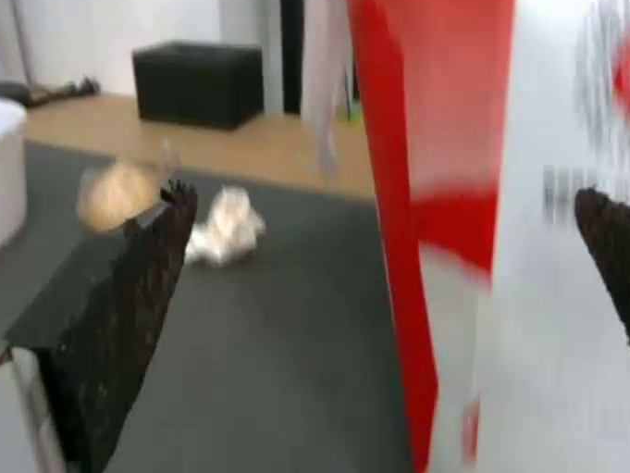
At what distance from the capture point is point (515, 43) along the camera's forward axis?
0.153m

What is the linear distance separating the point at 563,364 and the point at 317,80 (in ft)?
0.506

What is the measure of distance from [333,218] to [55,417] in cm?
44.9

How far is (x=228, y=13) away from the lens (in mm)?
895

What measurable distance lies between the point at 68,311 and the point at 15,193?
1.662 feet

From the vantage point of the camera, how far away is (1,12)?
103.7 centimetres

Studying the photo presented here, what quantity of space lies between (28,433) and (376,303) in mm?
346

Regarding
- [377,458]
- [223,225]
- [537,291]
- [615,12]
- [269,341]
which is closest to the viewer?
[615,12]

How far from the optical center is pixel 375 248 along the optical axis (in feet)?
1.533

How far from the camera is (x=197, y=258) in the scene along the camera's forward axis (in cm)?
45.3

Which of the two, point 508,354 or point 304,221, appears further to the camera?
point 304,221

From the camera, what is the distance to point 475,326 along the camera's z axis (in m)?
0.182

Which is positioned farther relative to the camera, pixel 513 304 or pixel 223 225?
pixel 223 225

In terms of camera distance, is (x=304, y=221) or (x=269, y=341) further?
(x=304, y=221)

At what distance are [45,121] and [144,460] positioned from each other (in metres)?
0.724

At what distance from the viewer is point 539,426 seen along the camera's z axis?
181 mm

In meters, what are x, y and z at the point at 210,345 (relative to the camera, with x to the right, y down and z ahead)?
(-0.081, 0.064, 0.364)

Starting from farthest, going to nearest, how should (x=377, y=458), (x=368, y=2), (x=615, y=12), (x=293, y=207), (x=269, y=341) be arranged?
1. (x=293, y=207)
2. (x=269, y=341)
3. (x=377, y=458)
4. (x=368, y=2)
5. (x=615, y=12)

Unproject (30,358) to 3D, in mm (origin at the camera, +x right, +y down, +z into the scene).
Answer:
(-43, 14, 72)

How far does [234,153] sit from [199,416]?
0.432 meters

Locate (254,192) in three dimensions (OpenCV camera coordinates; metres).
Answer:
(-0.075, -0.042, 0.575)

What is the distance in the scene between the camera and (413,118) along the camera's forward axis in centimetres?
19.6

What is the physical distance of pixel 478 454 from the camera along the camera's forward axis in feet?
0.641
